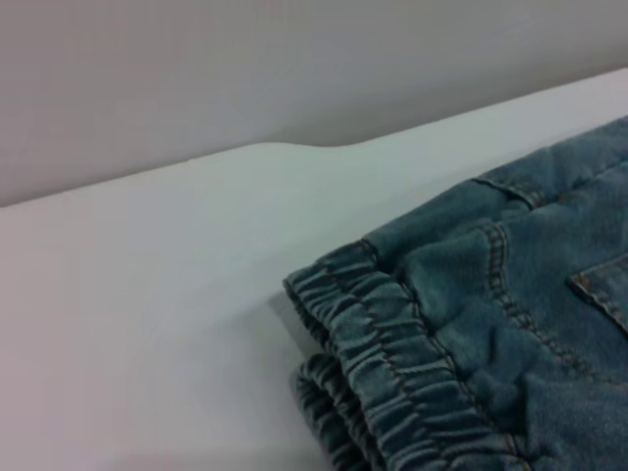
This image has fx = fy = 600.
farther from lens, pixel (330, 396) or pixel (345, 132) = Pixel (345, 132).
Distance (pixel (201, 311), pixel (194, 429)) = 5.6 cm.
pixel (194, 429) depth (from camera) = 23.6 cm.
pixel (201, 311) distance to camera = 27.3 cm.
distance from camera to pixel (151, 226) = 30.7 cm.
